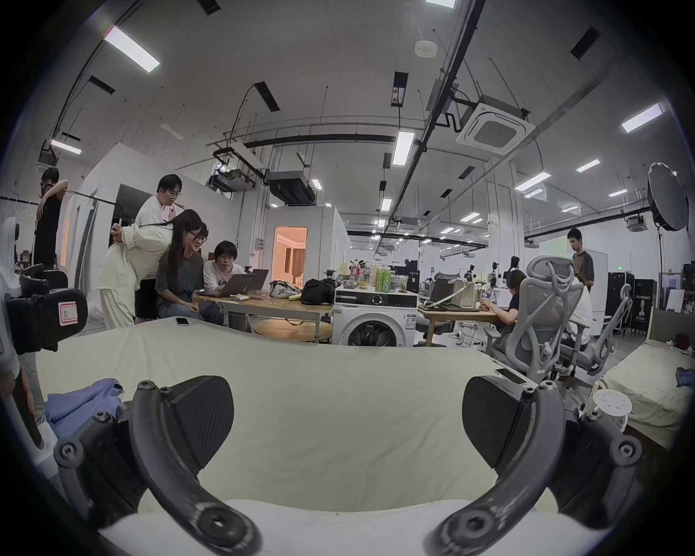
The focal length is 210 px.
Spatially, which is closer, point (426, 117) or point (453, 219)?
point (426, 117)

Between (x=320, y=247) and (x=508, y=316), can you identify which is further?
(x=320, y=247)

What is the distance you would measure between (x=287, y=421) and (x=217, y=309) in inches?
54.64

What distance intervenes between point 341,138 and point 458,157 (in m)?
4.574

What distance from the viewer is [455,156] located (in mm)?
5551

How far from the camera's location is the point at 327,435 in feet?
1.286

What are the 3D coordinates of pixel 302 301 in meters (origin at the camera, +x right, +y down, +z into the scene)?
(-0.309, 0.160, 1.379)

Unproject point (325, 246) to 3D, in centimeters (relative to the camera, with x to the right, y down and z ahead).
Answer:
(-66.9, -98.8, 636.8)

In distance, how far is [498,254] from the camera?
5.175 m

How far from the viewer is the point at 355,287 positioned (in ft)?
4.983

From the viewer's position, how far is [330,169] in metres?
7.129

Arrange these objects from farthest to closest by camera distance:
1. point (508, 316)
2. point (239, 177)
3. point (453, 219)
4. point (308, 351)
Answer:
point (453, 219) > point (239, 177) > point (508, 316) > point (308, 351)

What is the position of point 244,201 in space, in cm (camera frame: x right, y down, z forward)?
(-326.0, -243.9, 569.9)

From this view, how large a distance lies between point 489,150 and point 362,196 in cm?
612.5

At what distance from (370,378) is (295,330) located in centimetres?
107.5

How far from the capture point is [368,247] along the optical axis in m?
8.374

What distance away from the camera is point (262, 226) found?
6182 millimetres

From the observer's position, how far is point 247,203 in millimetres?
5720

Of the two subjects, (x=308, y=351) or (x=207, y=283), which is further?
(x=207, y=283)

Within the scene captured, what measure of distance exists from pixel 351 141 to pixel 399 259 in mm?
4876

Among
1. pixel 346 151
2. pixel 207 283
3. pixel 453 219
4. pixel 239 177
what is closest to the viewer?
pixel 207 283

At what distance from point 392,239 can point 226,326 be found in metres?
7.657

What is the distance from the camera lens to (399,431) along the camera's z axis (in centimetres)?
41.0
